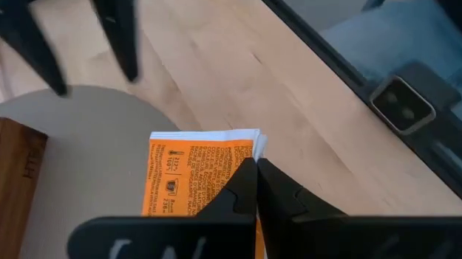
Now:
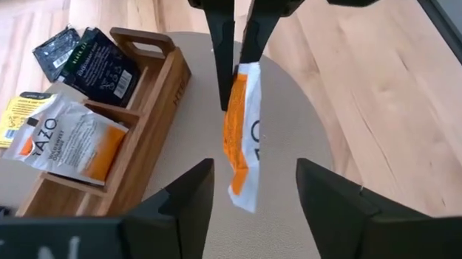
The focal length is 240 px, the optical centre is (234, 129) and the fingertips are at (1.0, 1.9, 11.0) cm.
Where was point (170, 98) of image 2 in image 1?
[15, 174]
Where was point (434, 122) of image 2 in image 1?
[295, 107]
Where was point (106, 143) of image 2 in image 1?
out of view
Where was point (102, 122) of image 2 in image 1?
out of view
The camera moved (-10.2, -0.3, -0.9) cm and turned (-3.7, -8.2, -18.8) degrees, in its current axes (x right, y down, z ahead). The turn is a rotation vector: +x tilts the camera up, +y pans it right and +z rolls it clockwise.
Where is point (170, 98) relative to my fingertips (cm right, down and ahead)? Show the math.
Same point in image 1: (15, 174)
Lens distortion: small
Corrected for the turn = (15, 174) rotated by (3.7, 8.2, 18.8) degrees = (71, 95)
Parallax in x = 71 - 170 = -99 px
Pixels from centre = 71 - 234 = -163 px
Depth = (focal length * move right - pixels from centre * move ahead) / parallax = (240 * (-10.2) - (-163) * (-0.9)) / (-99) = (-2448 - 146.7) / (-99) = -2594.7 / (-99) = 26.2 cm
Right of the camera = (x - centre x) * depth / focal length = (170 - 234) * 26.2 / 240 = -7.0 cm
Down from the camera = (y - centre y) * depth / focal length = (98 - 129) * 26.2 / 240 = -3.4 cm
Offset = (right, down, depth) - fingertips = (-7.0, -3.4, 26.2) - (1.0, 1.9, 11.0) = (-8.0, -5.3, 15.2) cm
If I closed now, would that point be between the fingertips? no
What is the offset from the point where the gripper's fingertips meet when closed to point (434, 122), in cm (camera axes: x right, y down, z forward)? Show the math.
Same point in image 1: (295, 107)
Lens distortion: small
Corrected for the turn = (295, 107) rotated by (3.7, 8.2, 18.8) degrees = (340, 118)
Parallax in x = 340 - 434 = -94 px
Pixels from centre = 340 - 234 = 106 px
Depth = (focal length * move right - pixels from centre * move ahead) / parallax = (240 * (-10.2) - 106 * (-0.9)) / (-94) = (-2448 - (-95.4)) / (-94) = -2352.6 / (-94) = 25.0 cm
Right of the camera ≈ 21.1 cm
Down from the camera ≈ -0.7 cm
Offset = (right, down, depth) - fingertips = (21.1, -0.7, 25.0) - (1.0, 1.9, 11.0) = (20.1, -2.6, 14.0) cm
If I closed now, would that point be between the fingertips? no
